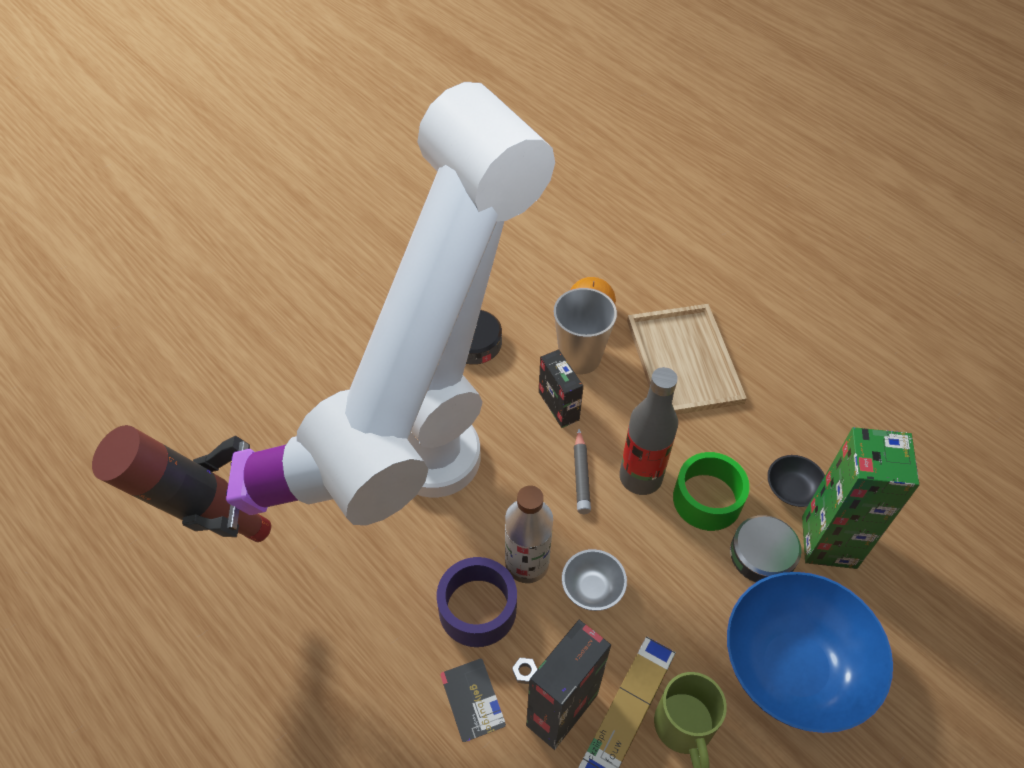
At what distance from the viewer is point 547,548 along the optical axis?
113.3cm

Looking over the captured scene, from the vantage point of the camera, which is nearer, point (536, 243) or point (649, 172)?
point (536, 243)

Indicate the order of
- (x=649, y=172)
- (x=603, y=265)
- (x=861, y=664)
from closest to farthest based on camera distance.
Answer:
(x=861, y=664) < (x=603, y=265) < (x=649, y=172)

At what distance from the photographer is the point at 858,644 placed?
112.1cm

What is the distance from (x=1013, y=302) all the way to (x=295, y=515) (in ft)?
3.738

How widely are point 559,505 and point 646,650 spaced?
0.234m

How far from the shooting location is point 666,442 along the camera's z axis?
116.1 centimetres

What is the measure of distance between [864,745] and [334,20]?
160.0cm

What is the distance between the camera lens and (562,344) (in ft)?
4.373

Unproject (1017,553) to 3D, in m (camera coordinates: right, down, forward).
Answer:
(0.659, 0.221, 1.219)

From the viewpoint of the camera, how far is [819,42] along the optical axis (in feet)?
6.084

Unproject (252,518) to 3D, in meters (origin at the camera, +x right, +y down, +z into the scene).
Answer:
(-0.299, 0.155, 1.076)

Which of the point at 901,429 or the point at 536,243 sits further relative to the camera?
the point at 536,243

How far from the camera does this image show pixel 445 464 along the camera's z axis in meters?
1.243

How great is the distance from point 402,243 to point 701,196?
0.516m

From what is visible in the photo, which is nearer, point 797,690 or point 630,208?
point 797,690

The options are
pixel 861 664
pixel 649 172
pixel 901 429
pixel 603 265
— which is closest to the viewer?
pixel 861 664

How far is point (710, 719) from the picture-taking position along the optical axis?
1.090m

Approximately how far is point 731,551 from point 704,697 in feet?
0.653

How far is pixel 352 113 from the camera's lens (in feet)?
5.640

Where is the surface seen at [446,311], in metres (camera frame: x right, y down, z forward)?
(-0.064, -0.070, 0.907)

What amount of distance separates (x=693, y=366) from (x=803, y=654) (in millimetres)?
443

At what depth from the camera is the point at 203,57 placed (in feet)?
5.947
